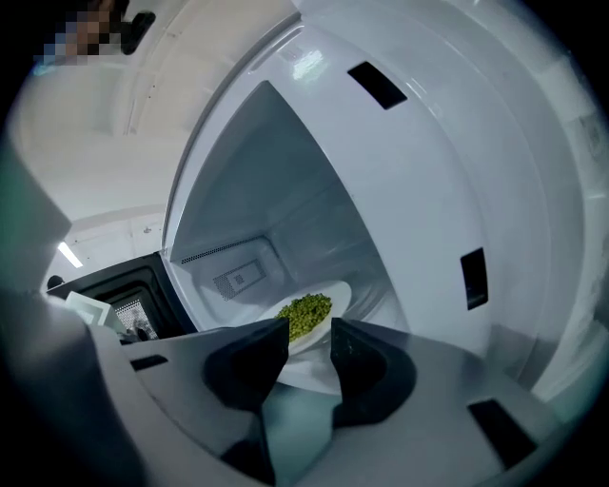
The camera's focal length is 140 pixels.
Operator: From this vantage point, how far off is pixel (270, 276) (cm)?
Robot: ~39.0 cm
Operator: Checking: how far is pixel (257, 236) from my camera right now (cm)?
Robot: ~37.9 cm
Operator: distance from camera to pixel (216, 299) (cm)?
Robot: ~24.7 cm
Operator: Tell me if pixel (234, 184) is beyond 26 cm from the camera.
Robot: no
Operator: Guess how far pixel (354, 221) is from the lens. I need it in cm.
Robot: ~30.4 cm
